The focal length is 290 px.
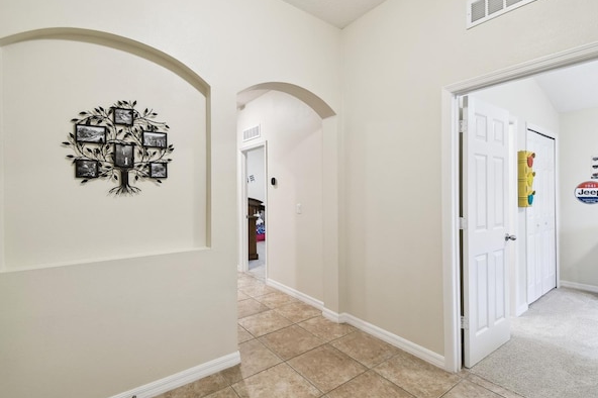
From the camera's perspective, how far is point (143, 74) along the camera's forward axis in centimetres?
206

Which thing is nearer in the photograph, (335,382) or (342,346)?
(335,382)

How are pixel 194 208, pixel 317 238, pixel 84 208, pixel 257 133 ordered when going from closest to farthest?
1. pixel 84 208
2. pixel 194 208
3. pixel 317 238
4. pixel 257 133

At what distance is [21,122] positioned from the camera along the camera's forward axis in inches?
65.6

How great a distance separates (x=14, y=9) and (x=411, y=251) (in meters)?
3.20

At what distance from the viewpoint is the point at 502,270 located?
2.76 m

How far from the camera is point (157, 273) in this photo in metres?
2.06

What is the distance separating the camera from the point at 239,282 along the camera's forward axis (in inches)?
182

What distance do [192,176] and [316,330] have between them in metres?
1.99

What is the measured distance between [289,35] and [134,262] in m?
2.41

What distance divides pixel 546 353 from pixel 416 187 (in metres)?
1.87

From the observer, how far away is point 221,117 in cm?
232

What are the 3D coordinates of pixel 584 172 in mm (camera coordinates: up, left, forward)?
(404, -4250, 4389)

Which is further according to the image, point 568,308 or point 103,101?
point 568,308

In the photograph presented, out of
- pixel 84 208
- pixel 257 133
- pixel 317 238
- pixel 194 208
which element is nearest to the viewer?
pixel 84 208

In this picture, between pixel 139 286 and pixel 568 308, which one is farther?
pixel 568 308

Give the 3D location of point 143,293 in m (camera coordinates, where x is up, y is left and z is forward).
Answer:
(-0.67, 1.10, 2.01)

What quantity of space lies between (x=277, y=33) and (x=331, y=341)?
2969 millimetres

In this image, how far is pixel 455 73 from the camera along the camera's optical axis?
2251 millimetres

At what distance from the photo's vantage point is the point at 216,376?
2243mm

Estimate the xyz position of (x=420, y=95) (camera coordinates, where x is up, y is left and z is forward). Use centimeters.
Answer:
(89, -104, 247)

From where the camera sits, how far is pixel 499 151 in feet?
8.80

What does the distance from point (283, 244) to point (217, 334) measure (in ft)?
6.47
